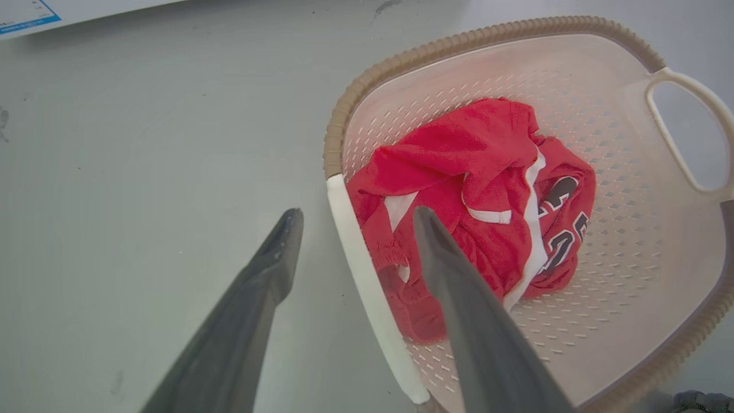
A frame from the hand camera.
Can you see the jersey?
Yep

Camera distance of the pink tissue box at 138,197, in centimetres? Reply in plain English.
I can't see the pink tissue box here.

What's the camera depth reading for the spot at 614,274, in centimetres? Reply in plain English.
The spot at 614,274 sits about 26.1 cm away.

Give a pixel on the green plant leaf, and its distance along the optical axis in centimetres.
I can't spot any green plant leaf.

depth of the spot at 176,215
Give it in centimetres. Reply in plain English.
Depth: 29.3 cm.

